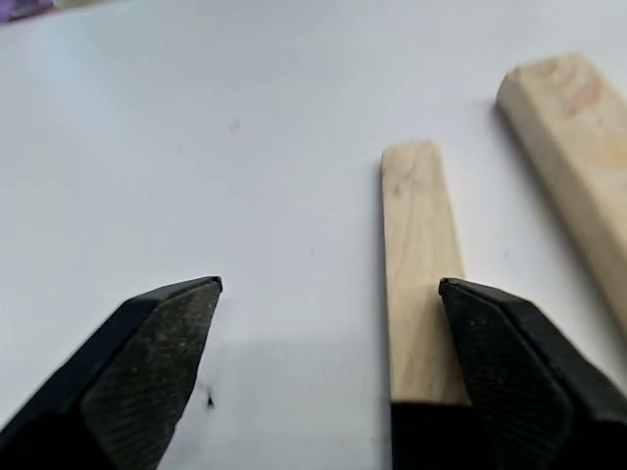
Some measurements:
Q1. From this vantage point, how far off is the short bar at <419, 274>?
A: 0.185 m B: 0.102 m
A1. B

Q2. What is the depth value of the spot at <331, 414>?
A: 0.396 m B: 0.090 m C: 0.147 m D: 0.241 m
A2. B

Q3. How far from the camera would you say the spot at <165, 334> is?
A: 0.070 m B: 0.032 m
A3. A

Q4. If you stretched a string from the spot at <228, 402> straight to the short bar at <419, 274>, how long would it be?
A: 0.075 m B: 0.035 m C: 0.016 m
A4. A

